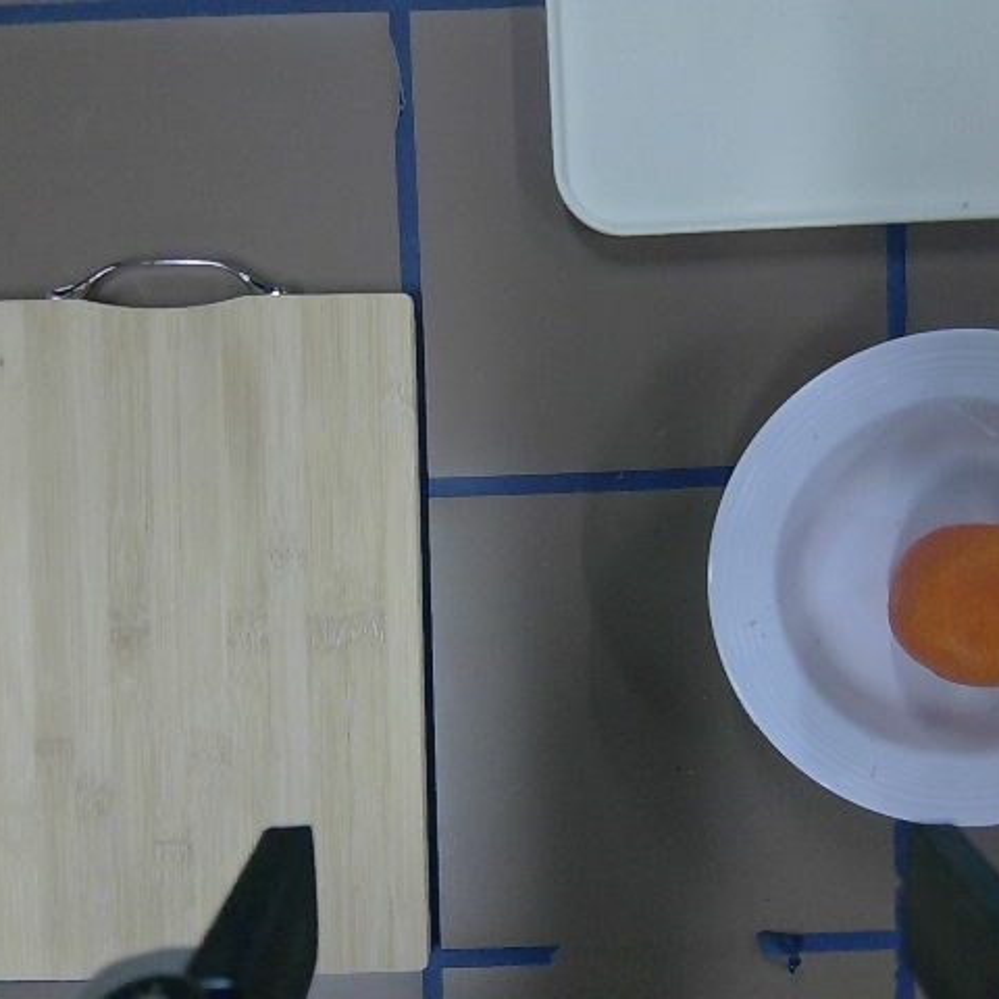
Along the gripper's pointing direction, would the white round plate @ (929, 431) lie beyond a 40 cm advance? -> no
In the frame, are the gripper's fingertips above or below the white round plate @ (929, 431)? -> below
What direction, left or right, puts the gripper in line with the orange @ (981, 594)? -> right
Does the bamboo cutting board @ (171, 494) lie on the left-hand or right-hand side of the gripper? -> left
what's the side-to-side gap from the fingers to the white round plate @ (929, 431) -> right 0.179 m
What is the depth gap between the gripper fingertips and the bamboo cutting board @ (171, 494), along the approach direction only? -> 0.315 m
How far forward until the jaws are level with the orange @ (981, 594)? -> 0.257 m
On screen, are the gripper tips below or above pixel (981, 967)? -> above
